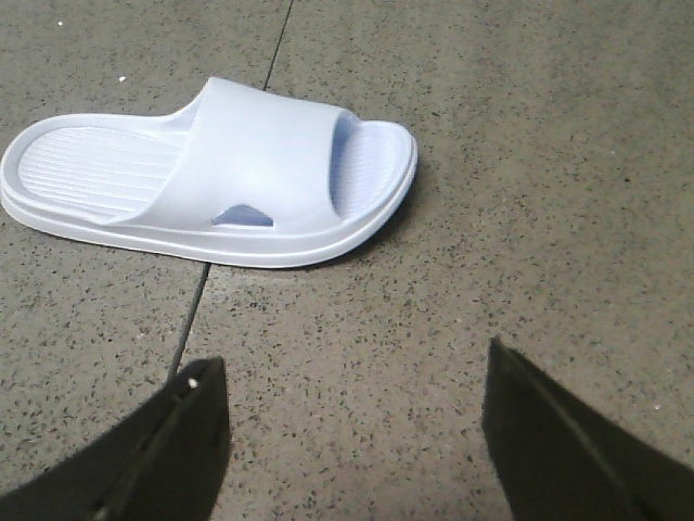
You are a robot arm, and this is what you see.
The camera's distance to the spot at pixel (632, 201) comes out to 31.4 centimeters.
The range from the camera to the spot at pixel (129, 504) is 7.0 centimeters.
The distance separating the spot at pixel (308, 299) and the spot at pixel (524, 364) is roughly 18.5 centimeters.
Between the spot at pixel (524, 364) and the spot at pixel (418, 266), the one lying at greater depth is the spot at pixel (418, 266).
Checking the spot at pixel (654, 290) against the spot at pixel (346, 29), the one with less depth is the spot at pixel (654, 290).
